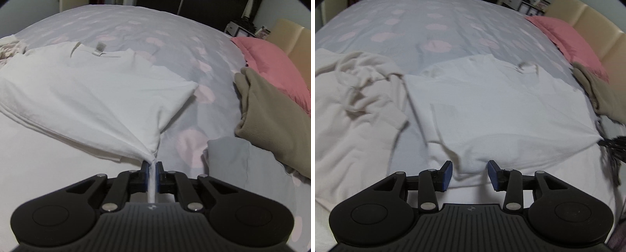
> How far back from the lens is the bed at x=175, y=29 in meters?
0.617m.
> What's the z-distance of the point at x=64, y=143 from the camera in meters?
0.166m.
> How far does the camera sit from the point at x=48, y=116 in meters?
0.159m.
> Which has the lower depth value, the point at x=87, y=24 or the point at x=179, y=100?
The point at x=179, y=100.
